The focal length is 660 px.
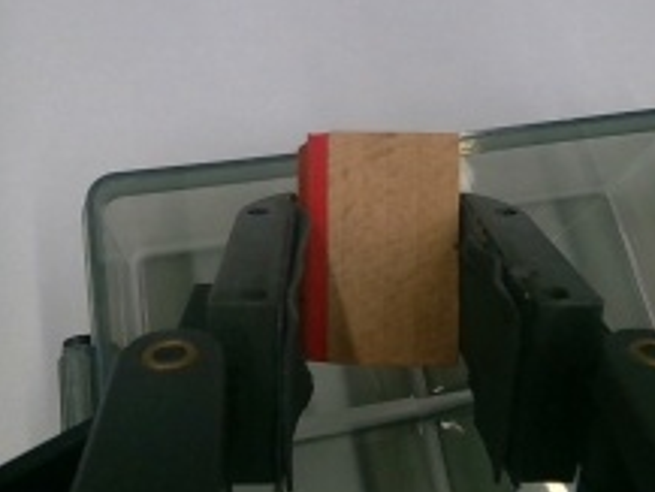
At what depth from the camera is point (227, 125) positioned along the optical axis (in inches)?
6.76

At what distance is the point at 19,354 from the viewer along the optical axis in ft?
0.484

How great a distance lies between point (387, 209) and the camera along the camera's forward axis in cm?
8.2

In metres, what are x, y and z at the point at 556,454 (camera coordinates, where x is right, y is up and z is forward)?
(0.026, -0.024, 0.077)

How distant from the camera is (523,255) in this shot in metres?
0.080

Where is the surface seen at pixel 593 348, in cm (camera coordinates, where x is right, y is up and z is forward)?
(2.9, -1.1, 7.3)

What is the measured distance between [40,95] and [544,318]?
0.478 ft

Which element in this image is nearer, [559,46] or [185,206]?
[185,206]

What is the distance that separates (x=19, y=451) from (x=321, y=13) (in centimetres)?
13.6

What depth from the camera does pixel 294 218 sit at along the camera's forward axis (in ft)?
0.291

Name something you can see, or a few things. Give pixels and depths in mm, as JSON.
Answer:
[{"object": "block", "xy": [378, 246], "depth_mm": 83}]

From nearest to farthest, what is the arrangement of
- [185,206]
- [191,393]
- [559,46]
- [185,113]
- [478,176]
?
[191,393] → [185,206] → [478,176] → [185,113] → [559,46]

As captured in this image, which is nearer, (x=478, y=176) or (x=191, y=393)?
(x=191, y=393)

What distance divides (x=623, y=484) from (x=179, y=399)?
44 millimetres

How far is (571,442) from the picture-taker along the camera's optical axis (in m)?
0.077

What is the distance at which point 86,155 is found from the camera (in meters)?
0.164

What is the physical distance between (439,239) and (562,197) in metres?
0.101

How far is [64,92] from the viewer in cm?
16.9
